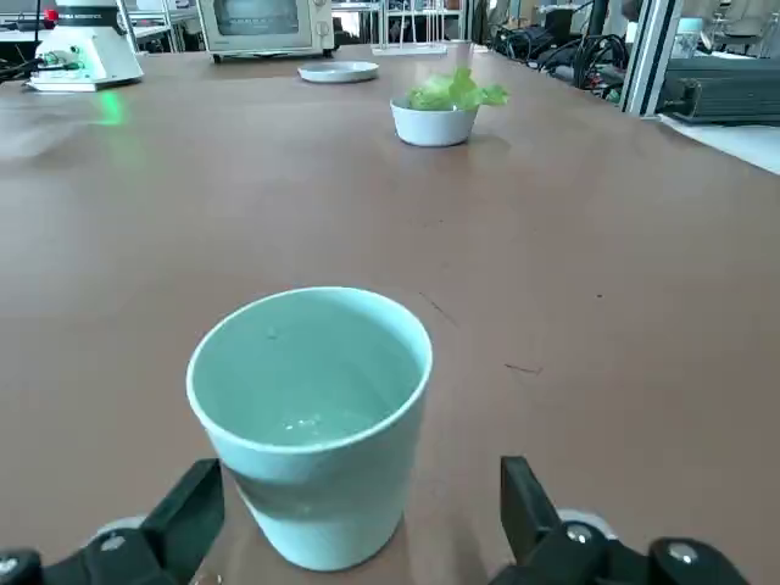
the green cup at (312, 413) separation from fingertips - 0.057 m
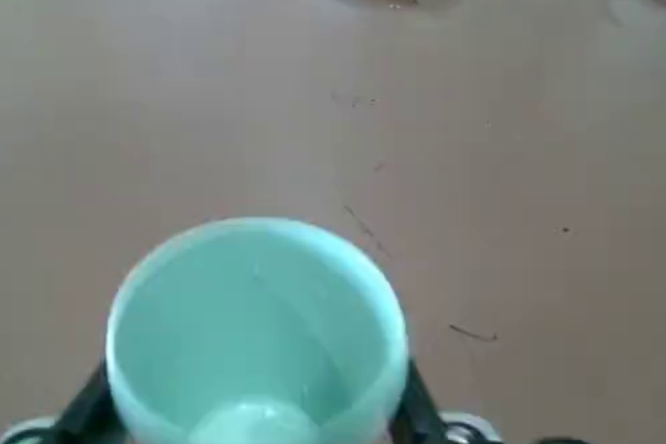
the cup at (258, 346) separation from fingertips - 0.007 m
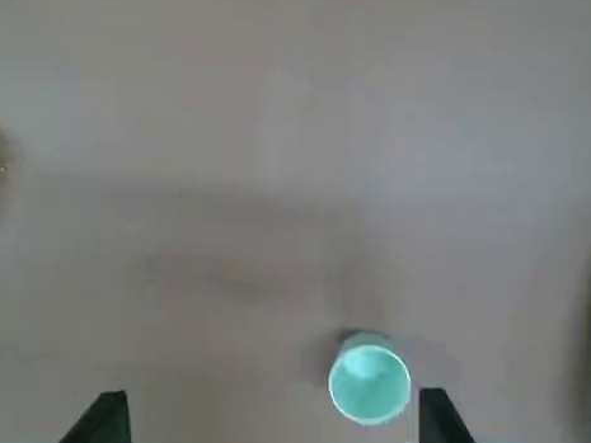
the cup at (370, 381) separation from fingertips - 0.408 m
